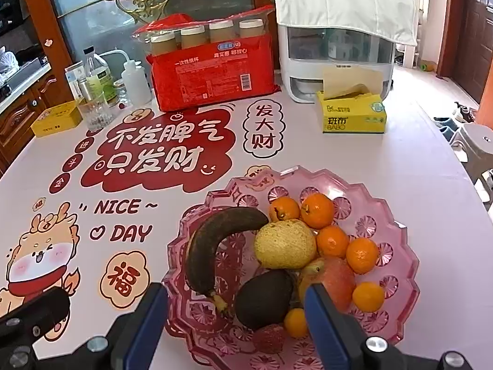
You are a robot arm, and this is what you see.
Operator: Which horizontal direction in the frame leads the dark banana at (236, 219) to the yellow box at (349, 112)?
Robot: right
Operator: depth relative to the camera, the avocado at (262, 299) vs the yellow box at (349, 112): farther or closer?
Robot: closer
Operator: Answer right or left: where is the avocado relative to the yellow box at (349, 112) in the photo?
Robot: left
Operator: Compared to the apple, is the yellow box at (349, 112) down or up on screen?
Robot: up
